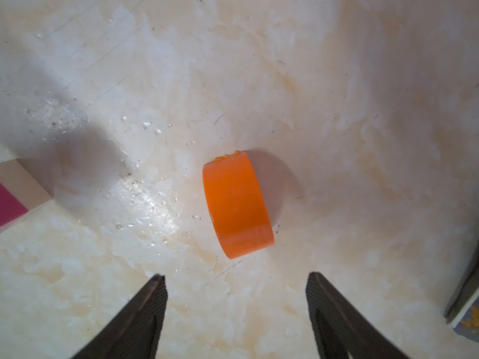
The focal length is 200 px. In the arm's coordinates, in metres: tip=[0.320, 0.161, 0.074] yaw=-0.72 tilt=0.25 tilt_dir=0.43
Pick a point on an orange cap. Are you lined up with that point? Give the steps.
Orange cap: at (237, 207)
Where the gripper would land: (230, 254)
Gap right in the picture ≈ 0.004 m
Gap up in the picture ≈ 0.029 m
Picture right, in the arm's axes = (cos(yaw), sin(yaw)) = (cos(-0.72), sin(-0.72)) = (0.752, -0.659)
Picture up, in the arm's axes = (-sin(yaw), cos(yaw)) = (0.659, 0.752)
Move = gap right × picture right + gap up × picture up = 0.004 × (0.752, -0.659) + 0.029 × (0.659, 0.752) = (0.022, 0.019) m
Goal = tip + move = (0.320, 0.161) + (0.022, 0.019) = (0.342, 0.180) m
Length of the move = √(0.022² + 0.019²) = 0.029 m
Lined up (within 0.02 m)? 0.029 ≥ 0.02, so no
